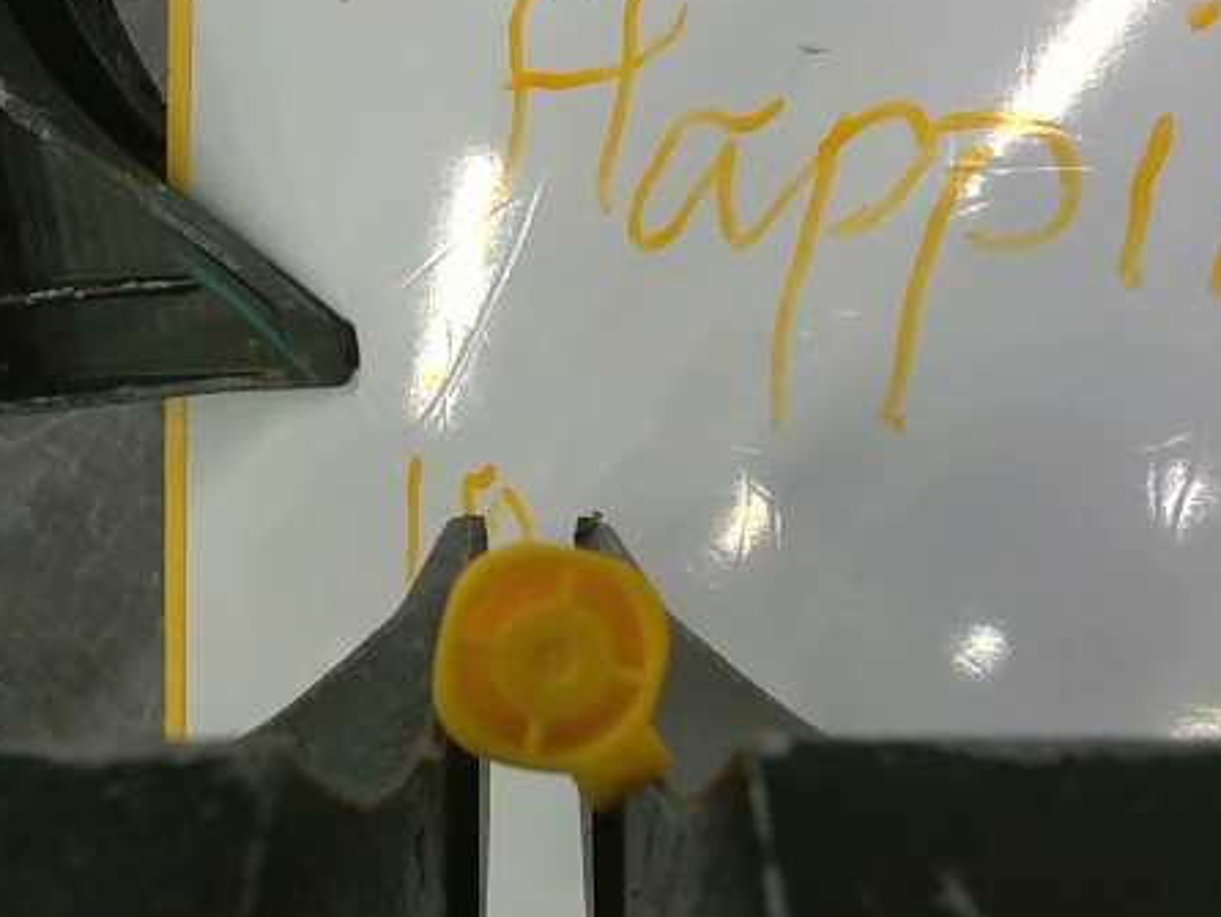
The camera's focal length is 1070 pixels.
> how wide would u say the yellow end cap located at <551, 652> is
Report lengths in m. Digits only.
0.018
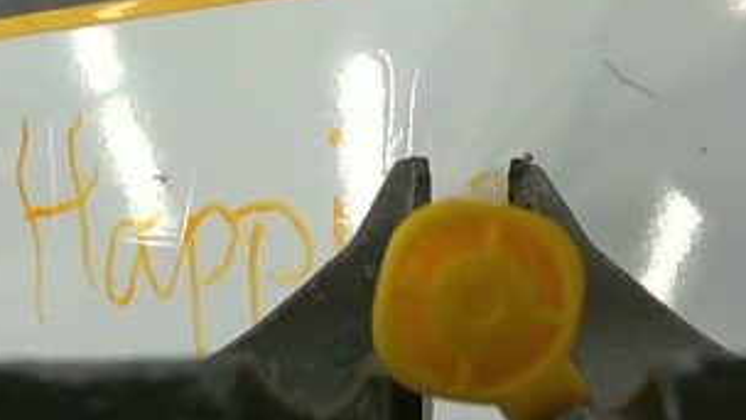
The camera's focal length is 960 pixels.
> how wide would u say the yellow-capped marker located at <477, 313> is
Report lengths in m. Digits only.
0.018
